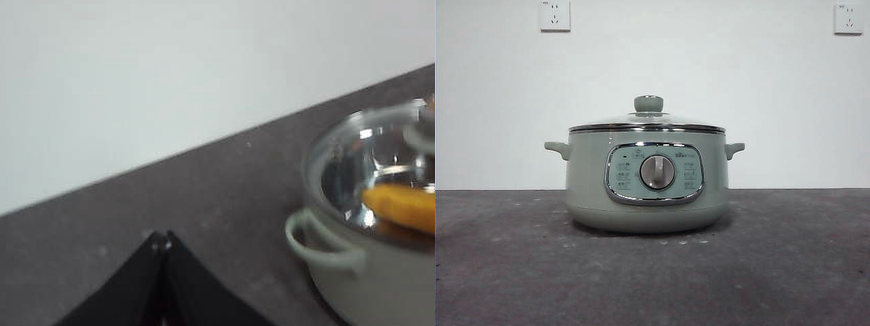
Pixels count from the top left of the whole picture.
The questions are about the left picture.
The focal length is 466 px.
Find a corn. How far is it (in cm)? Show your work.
Location: (431, 210)
Edges: (420, 232), (427, 192)
Size in pixels = √((427 - 420)² + (232 - 192)²) = 41 px
Actual size ≈ 3.9 cm
Distance from the camera = focal length · actual size / size in pixels = 466 · 3.9 / 41 = 44.3 cm
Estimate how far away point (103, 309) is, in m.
0.088
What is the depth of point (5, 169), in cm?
77.5
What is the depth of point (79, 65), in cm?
74.6
